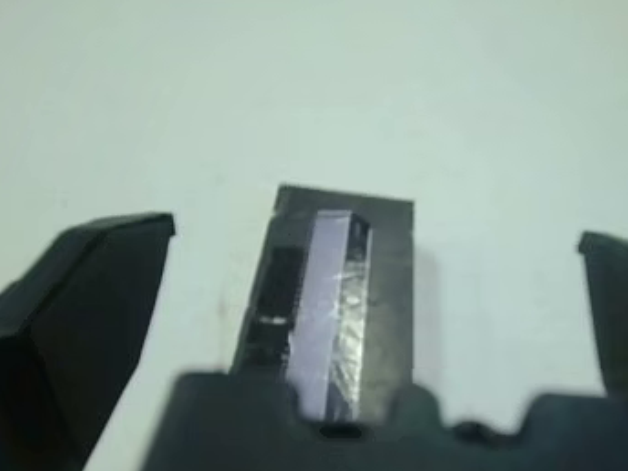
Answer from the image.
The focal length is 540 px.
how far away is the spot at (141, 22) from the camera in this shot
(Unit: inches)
13.3 inches.
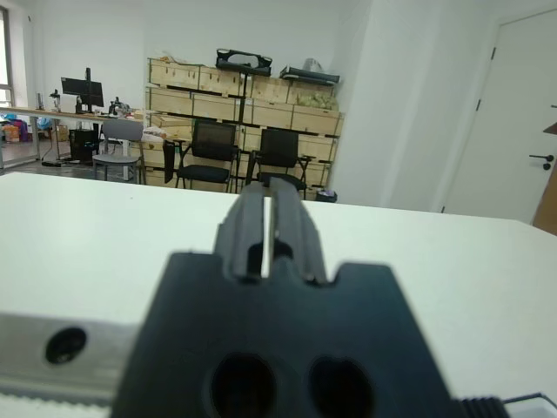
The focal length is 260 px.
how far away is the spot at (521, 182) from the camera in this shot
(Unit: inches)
74.9 inches.
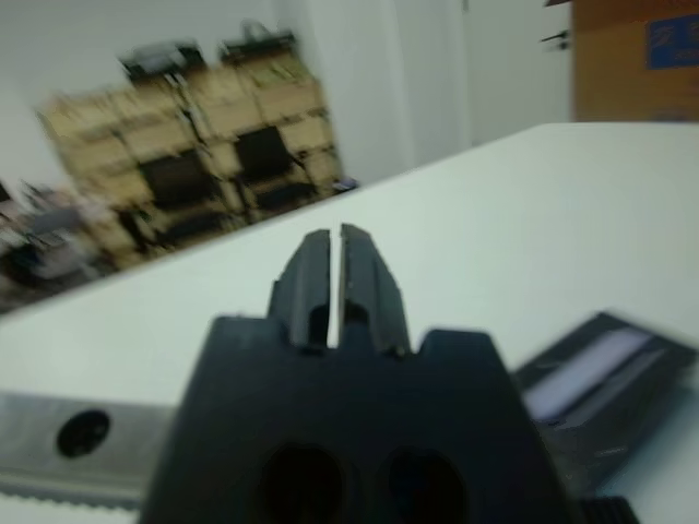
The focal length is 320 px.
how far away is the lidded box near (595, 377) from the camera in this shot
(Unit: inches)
6.4 inches.
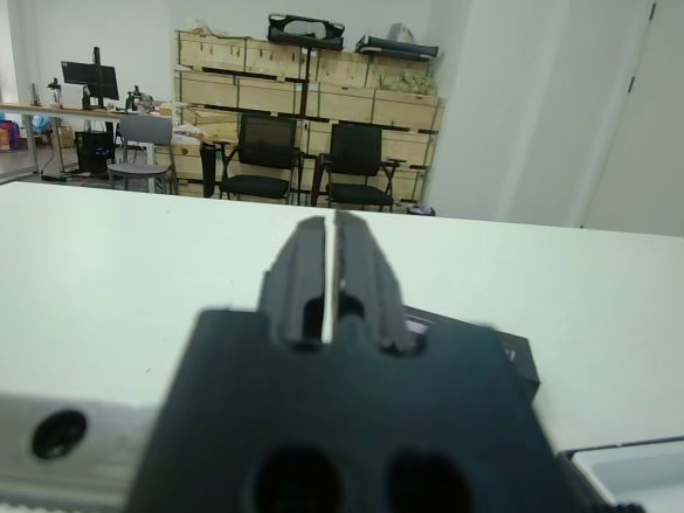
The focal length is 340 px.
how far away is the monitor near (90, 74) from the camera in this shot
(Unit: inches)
119.6 inches.
